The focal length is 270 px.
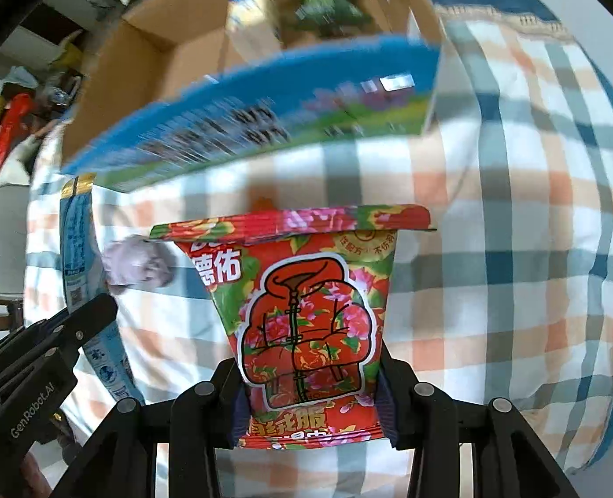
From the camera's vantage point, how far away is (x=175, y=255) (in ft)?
0.725

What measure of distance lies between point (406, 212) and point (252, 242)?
45 mm

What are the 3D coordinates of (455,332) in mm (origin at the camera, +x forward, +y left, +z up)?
(174, -111, -61)

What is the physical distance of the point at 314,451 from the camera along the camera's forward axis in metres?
0.186

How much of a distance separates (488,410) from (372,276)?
6.1cm

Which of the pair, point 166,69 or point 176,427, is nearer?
point 176,427

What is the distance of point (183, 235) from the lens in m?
0.075

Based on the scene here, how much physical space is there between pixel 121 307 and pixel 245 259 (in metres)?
0.240

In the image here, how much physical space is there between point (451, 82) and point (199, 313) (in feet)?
0.955

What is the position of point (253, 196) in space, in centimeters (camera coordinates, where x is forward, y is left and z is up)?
(21.0, 4.2, 4.2)

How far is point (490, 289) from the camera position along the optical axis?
0.169 metres

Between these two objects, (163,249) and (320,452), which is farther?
(163,249)

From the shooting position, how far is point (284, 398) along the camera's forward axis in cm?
8.8

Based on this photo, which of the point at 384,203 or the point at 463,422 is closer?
the point at 463,422

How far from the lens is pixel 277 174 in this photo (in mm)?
207

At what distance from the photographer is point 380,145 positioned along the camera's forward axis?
0.191m

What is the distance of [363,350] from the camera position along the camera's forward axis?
0.284 ft

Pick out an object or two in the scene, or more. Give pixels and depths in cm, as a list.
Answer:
- red flowered packet (307, 311): 8.5 cm
